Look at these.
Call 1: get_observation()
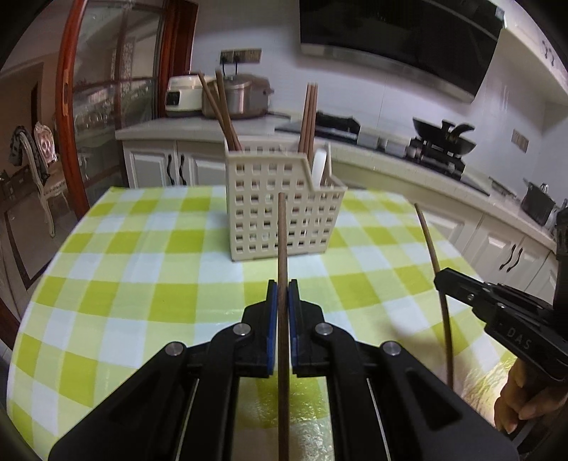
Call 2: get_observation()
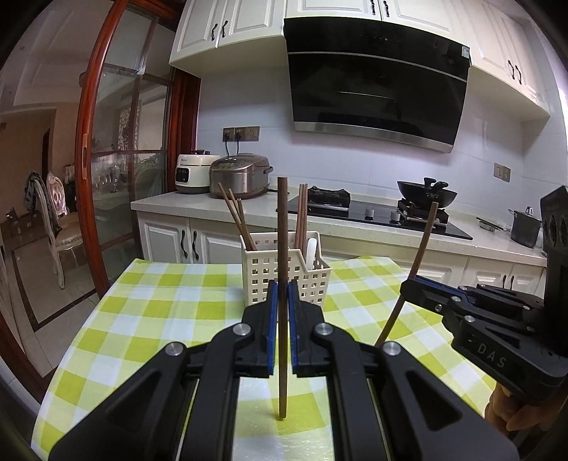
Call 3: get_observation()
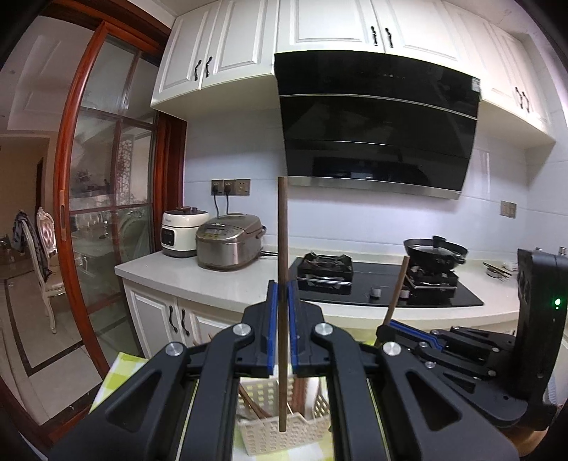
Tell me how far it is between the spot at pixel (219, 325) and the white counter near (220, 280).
17.3 centimeters
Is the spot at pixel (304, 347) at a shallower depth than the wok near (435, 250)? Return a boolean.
True
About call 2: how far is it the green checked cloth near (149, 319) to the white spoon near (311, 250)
33.6 centimeters
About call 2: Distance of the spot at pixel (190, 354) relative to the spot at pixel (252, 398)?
22.8 centimeters
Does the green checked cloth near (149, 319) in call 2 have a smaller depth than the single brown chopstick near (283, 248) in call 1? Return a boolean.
False
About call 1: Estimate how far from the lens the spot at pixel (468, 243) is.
56.9 centimeters
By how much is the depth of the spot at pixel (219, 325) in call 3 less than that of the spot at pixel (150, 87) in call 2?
25.0 centimeters
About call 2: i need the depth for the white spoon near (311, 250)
40.1 centimeters
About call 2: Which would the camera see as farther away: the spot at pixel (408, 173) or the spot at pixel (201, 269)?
The spot at pixel (408, 173)
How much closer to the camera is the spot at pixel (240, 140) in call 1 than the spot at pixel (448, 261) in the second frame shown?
34.9 centimeters
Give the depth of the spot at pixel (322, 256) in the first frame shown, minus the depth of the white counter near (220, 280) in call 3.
-47.5 centimeters
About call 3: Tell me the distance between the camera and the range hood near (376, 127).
77.1 centimeters
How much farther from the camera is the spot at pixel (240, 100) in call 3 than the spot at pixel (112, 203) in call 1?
59.3 centimeters
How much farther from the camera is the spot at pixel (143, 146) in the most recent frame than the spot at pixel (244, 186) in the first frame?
84.1 centimeters
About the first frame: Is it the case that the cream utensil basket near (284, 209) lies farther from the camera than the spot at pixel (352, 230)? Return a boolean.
False
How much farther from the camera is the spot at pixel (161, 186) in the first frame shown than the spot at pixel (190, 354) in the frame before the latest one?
76.3 centimeters
